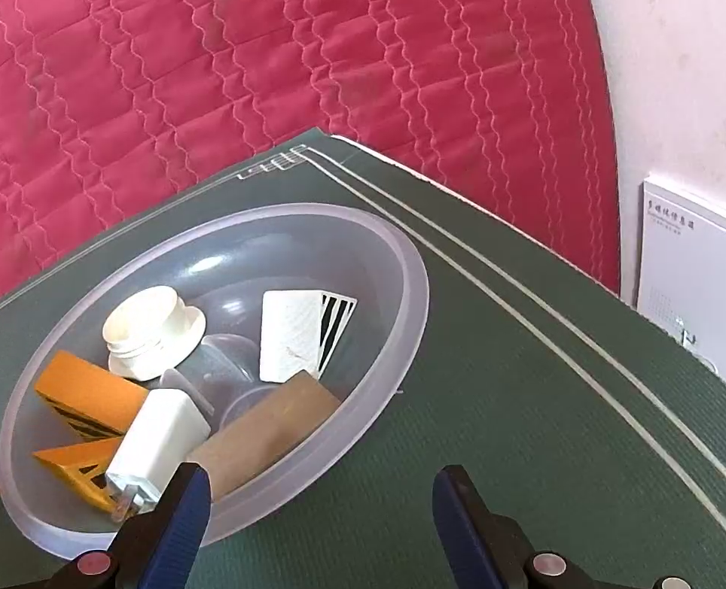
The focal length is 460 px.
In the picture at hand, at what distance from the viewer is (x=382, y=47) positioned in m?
0.522

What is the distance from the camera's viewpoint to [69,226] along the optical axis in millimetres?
474

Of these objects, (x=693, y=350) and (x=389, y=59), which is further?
(x=693, y=350)

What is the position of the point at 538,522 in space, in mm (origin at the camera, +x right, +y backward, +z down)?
(57, -126, 69)

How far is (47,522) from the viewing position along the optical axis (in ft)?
0.412

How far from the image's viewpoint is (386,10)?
50.1 centimetres

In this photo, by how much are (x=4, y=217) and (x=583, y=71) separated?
0.843 metres

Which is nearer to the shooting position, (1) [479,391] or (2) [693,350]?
(1) [479,391]

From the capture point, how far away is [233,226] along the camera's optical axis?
11.15 inches

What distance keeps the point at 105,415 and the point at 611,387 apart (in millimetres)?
227

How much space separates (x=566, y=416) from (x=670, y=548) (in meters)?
0.064

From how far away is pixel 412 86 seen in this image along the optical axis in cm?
55.3

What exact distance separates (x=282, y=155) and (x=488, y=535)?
484 millimetres

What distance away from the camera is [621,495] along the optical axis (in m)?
0.124

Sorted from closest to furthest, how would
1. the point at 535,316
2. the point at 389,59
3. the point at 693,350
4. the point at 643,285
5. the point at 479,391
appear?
the point at 479,391
the point at 535,316
the point at 389,59
the point at 693,350
the point at 643,285

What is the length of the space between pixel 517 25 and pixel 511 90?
101 mm

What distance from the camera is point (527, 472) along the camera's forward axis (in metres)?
0.142

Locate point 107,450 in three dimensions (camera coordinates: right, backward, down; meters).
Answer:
(-0.103, -0.159, 0.062)

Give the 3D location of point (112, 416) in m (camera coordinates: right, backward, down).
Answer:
(-0.122, -0.197, 0.057)

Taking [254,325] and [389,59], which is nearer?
[254,325]

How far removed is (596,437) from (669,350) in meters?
0.057

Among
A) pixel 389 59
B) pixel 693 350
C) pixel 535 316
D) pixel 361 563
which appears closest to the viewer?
pixel 361 563

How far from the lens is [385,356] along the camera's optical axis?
152 millimetres
